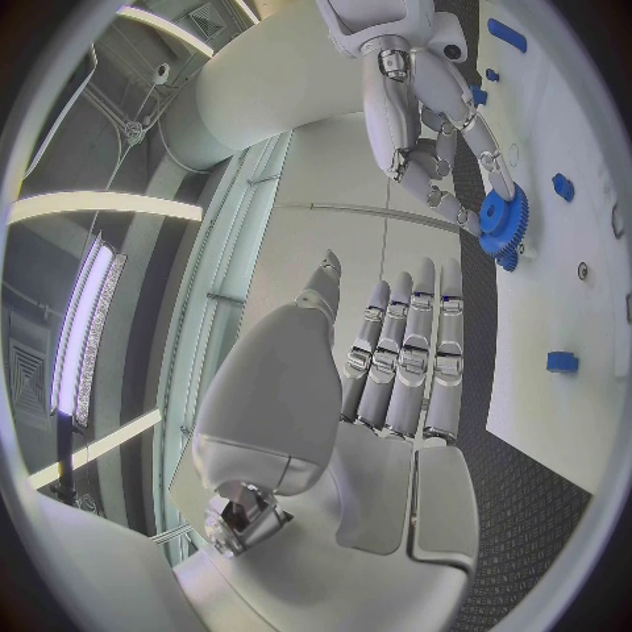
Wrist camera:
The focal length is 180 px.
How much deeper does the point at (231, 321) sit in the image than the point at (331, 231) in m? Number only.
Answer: 0.33
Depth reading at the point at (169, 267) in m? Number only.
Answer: 1.34
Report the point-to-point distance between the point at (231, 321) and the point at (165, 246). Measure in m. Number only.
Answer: 0.92
